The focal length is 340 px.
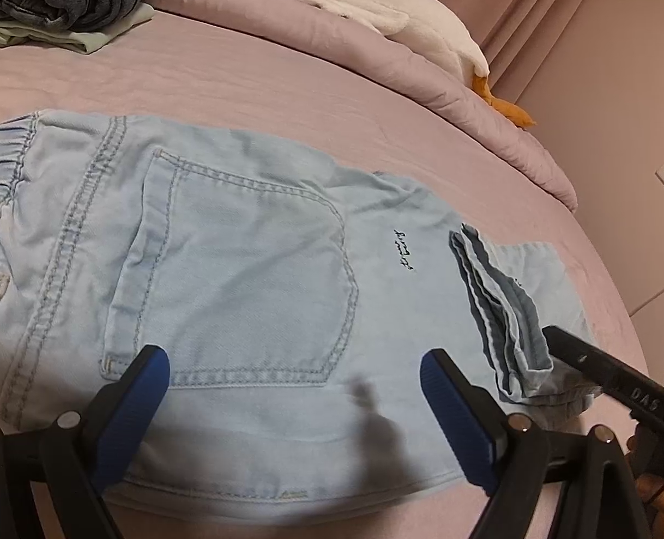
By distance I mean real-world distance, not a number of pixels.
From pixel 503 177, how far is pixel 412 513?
1.929 ft

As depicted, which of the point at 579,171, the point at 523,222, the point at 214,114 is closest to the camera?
the point at 214,114

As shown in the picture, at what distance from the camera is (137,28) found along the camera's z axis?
0.889 ft

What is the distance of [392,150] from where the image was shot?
343 millimetres

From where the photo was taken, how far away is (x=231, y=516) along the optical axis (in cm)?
8.7

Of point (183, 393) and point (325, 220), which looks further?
point (325, 220)

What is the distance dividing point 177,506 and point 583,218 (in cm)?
153.4

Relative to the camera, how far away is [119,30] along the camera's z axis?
23.4 cm

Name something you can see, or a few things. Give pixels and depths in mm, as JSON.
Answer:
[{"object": "bed", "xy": [243, 85], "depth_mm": 279}, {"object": "light-blue pants", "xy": [233, 276], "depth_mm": 136}, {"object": "white goose plush", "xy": [385, 14], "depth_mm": 556}]

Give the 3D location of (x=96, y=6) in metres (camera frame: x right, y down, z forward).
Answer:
(-0.214, -0.248, 0.175)

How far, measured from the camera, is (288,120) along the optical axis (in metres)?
0.273

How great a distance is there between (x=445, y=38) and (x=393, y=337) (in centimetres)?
76.2

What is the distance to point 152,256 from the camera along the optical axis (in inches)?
4.66

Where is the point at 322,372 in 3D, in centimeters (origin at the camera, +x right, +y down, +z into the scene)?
(-0.4, 4.4, 13.7)

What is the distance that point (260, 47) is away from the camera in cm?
37.5

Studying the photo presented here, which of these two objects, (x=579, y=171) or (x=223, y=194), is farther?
(x=579, y=171)

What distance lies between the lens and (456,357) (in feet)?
0.621

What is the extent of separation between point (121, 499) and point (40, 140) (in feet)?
0.461
